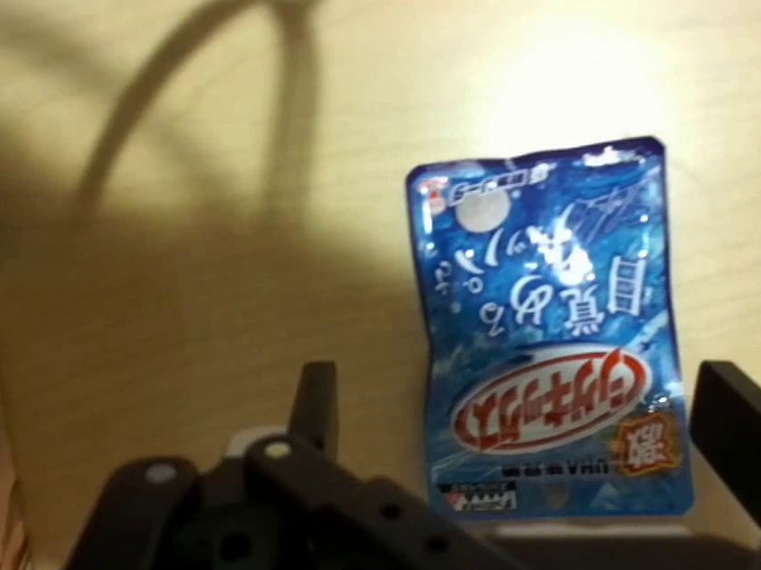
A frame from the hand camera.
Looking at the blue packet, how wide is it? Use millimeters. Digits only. 78
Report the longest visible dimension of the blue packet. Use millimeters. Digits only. 120
